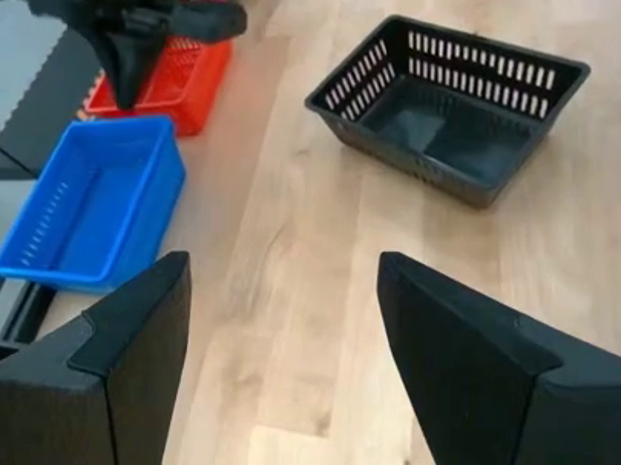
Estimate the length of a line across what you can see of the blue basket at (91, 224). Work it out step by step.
True size ≈ 12.1 cm
Opposite edges: (41, 174), (162, 235)
Apparent size = √((162 − 41)² + (235 − 174)²) = 136 px
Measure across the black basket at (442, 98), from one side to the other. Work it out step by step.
True size ≈ 11.2 cm
Opposite edges: (406, 171), (472, 35)
Apparent size = √((472 − 406)² + (171 − 35)²) = 151 px
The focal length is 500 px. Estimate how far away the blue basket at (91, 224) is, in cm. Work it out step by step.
Distance = focal length × true size / apparent size = 500 × 12.1 / 136 = 44.5 cm
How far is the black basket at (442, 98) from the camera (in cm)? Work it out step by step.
Distance = focal length × true size / apparent size = 500 × 11.2 / 151 = 37.1 cm
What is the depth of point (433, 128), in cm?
39.1
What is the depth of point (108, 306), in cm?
7.7
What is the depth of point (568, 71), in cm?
31.8
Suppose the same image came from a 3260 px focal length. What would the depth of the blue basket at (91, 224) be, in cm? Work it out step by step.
Distance = focal length × true size / apparent size = 3260 × 12.1 / 136 = 290.0 cm
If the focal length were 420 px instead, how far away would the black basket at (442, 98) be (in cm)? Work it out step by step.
Distance = focal length × true size / apparent size = 420 × 11.2 / 151 = 31.2 cm
